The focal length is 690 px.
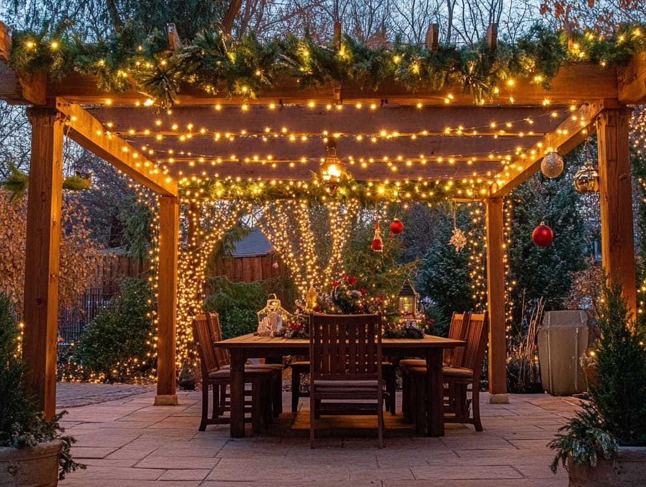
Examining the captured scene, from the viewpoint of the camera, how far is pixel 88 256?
10.6 m

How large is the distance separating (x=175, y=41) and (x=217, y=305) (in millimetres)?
7736

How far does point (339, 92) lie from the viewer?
14.2ft

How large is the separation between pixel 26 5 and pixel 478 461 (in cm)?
990

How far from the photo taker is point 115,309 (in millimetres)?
11080

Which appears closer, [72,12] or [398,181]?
[398,181]

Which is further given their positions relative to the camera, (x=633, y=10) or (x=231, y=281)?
(x=231, y=281)

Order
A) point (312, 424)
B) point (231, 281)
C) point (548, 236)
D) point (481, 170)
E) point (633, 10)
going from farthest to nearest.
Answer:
point (231, 281) > point (633, 10) > point (481, 170) > point (548, 236) > point (312, 424)

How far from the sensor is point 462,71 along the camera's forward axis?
4144 mm

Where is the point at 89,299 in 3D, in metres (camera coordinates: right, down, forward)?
(-3.99, 0.96, 11.94)

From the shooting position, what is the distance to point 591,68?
4.24 m

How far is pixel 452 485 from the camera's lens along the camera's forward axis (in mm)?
3744

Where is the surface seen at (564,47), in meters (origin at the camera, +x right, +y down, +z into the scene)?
(1.44, -1.17, 4.11)

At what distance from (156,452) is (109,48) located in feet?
8.77

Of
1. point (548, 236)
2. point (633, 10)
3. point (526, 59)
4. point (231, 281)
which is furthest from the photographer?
point (231, 281)

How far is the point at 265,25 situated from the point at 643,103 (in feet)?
30.4

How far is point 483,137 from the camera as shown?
20.2ft

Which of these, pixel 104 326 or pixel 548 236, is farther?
pixel 104 326

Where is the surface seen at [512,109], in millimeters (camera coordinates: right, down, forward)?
(1470, -1039, 5334)

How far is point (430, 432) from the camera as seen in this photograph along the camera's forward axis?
17.8ft

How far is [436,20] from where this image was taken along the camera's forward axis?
12939 millimetres

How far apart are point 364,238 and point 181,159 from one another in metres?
5.37

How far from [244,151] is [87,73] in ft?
7.97
